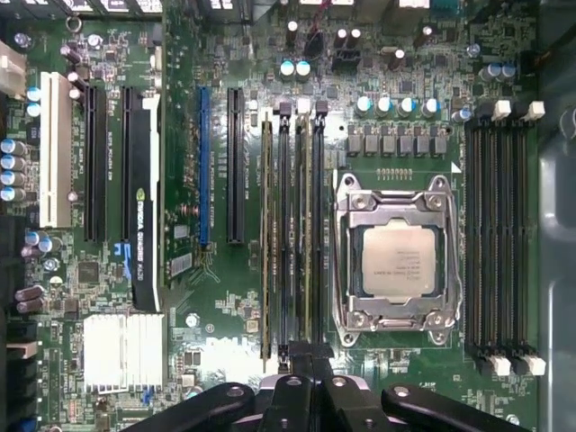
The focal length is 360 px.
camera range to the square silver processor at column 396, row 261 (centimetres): 20.8
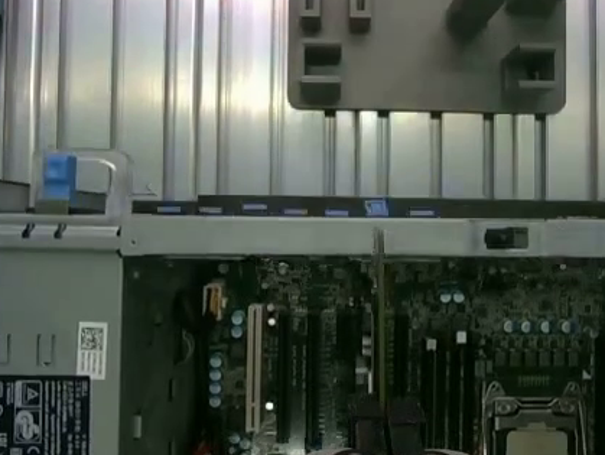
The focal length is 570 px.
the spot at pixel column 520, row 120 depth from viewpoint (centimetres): 41.7
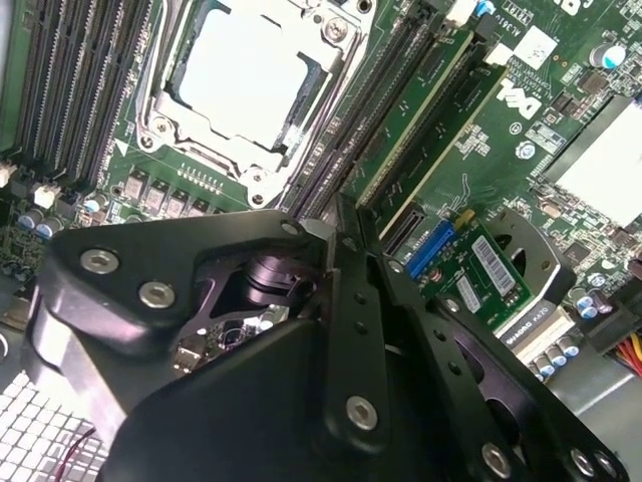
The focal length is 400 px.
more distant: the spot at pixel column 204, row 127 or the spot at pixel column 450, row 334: spot at pixel column 204, row 127
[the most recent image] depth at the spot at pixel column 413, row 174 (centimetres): 16.2
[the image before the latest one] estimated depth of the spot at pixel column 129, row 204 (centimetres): 29.0
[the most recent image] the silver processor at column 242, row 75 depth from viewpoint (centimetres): 15.8
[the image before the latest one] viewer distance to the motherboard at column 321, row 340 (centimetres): 40.6
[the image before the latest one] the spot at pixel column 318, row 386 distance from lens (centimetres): 40.5
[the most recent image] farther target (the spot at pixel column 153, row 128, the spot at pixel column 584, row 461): spot at pixel column 153, row 128
